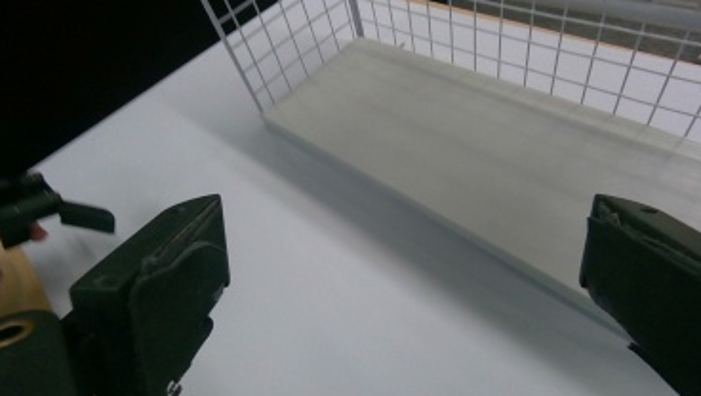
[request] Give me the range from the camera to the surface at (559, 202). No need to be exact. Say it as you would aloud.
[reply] twenty-eight centimetres
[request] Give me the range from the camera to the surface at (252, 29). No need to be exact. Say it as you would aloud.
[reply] fifty-six centimetres
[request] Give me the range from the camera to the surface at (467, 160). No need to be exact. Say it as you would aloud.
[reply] thirty-two centimetres
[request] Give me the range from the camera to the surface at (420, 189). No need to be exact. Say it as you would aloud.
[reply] thirty-two centimetres
